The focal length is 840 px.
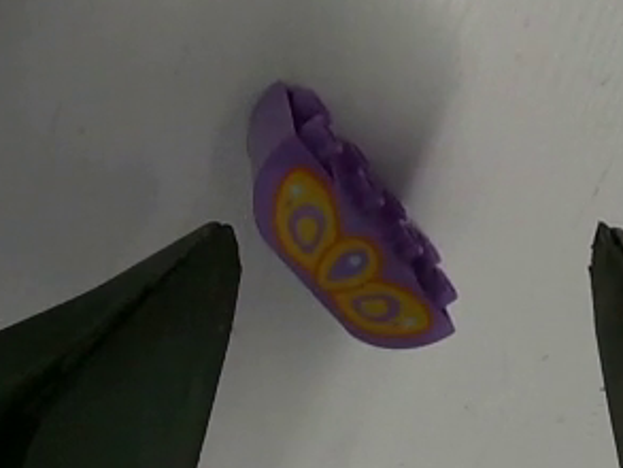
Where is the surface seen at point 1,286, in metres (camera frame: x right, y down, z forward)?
(-0.071, 0.011, 0.210)

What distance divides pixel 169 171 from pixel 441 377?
0.322 feet

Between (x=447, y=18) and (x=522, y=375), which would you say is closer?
(x=447, y=18)

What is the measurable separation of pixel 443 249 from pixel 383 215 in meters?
0.04

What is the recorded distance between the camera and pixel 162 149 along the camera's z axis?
0.644 feet

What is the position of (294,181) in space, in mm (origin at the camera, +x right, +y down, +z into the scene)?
(-3, -10, 167)

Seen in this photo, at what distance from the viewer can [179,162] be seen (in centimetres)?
19.8

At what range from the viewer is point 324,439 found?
247 mm

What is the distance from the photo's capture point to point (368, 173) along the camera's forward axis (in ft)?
0.63

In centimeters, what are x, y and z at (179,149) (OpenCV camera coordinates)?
(-3.0, -2.0, 19.7)

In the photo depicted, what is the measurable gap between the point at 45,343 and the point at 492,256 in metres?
0.15

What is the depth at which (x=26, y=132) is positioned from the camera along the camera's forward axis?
19.1 centimetres

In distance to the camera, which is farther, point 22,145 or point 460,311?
point 460,311

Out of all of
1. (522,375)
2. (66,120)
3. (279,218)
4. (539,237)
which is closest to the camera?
(279,218)

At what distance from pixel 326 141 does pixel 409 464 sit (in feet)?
0.41

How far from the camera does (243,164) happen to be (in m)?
0.20

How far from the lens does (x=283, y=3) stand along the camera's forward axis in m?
0.18

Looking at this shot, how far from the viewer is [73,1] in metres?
0.18

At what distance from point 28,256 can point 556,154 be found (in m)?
0.13

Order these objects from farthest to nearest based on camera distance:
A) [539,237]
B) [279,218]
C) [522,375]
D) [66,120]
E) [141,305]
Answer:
[522,375]
[539,237]
[66,120]
[279,218]
[141,305]

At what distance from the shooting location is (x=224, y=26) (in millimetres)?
183

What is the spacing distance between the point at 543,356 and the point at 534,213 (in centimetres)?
4.9
